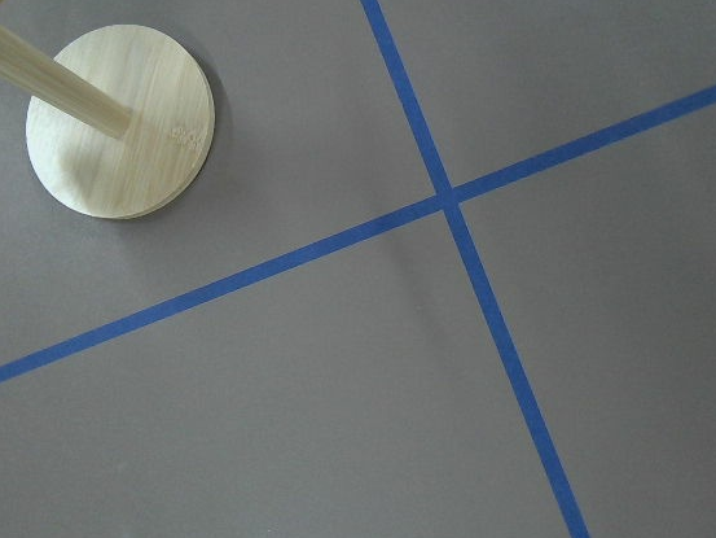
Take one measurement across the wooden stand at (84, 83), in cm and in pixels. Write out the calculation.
Actual size ≈ 11.0 cm
Edge pixels: (26, 129), (153, 30)
Size in the image = sqrt((153 - 26)^2 + (129 - 30)^2) = 161 px
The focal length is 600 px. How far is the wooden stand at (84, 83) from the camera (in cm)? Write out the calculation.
Distance from the camera = focal length * actual size / size in the image = 600 * 11.0 / 161 = 41.0 cm
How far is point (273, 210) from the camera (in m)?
0.390
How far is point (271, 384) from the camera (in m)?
0.381
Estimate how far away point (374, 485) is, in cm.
36.8
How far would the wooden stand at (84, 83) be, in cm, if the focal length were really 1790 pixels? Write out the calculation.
Distance from the camera = focal length * actual size / size in the image = 1790 * 11.0 / 161 = 122.3 cm
